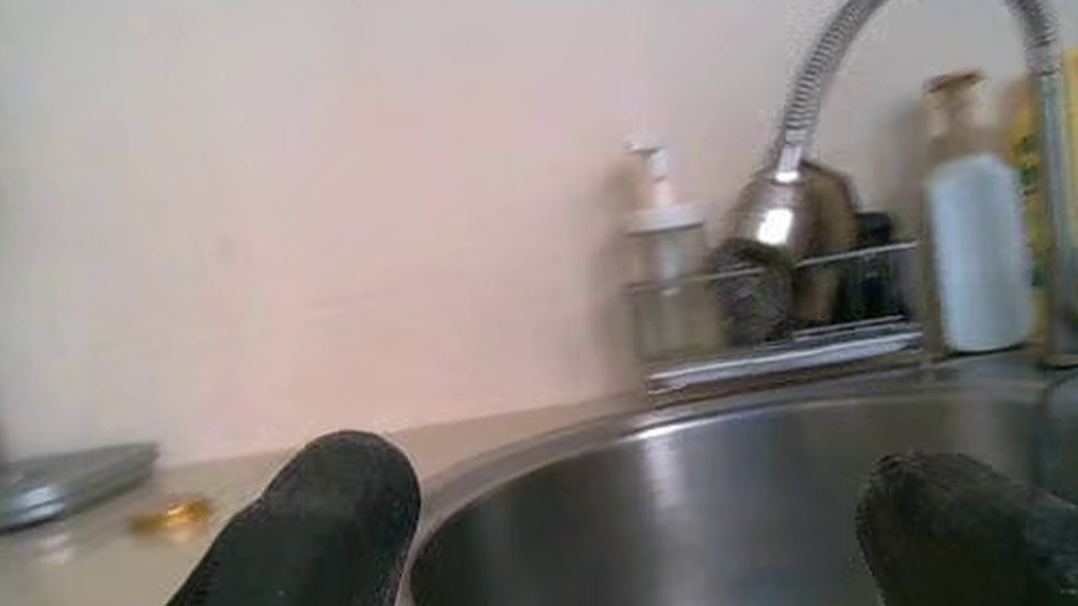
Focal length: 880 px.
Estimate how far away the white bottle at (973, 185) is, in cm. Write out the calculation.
Actual size ≈ 19.3 cm
Opposite edges: (961, 76), (991, 350)
Size in pixels = √((991 − 961)² + (350 − 76)²) = 276 px
Distance = focal length × actual size ÷ size in pixels = 880 × 19.3 ÷ 276 = 61.5 cm
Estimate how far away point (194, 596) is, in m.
0.068
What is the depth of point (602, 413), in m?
0.679
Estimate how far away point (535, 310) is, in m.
0.723
